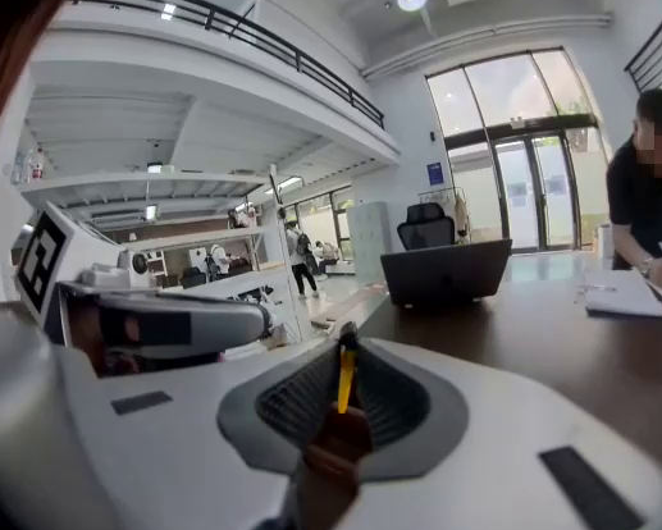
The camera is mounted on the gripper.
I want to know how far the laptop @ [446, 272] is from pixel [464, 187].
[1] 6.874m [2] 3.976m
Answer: 2
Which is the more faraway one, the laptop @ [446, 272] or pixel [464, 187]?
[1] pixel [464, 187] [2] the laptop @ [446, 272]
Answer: 1
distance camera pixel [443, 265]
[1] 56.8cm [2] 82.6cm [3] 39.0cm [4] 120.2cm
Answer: 3
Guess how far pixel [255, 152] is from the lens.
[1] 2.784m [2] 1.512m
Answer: 1
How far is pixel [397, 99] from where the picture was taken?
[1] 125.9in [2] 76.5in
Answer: 1
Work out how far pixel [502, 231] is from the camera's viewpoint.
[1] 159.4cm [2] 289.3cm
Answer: 2
